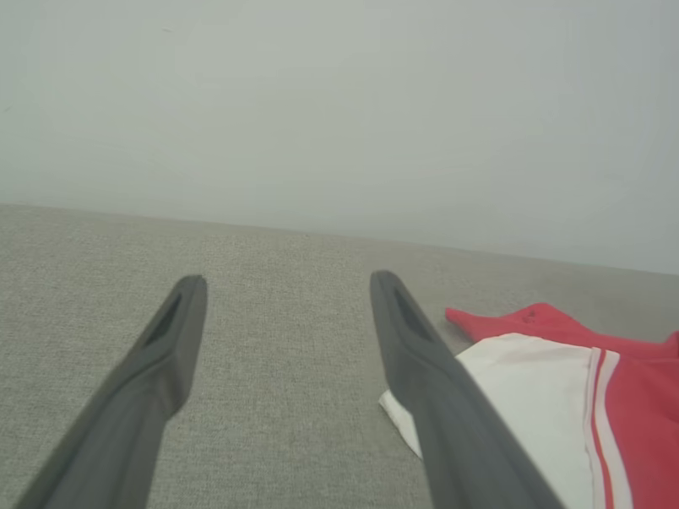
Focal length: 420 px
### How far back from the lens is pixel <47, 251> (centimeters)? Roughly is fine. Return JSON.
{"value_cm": 32}

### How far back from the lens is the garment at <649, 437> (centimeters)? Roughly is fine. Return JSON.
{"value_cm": 24}

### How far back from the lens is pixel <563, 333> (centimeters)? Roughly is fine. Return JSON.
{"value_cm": 31}

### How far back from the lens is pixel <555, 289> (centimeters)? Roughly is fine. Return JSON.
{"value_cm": 42}

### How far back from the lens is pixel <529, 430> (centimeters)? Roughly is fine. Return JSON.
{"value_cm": 25}

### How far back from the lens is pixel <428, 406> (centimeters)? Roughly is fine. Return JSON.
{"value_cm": 7}

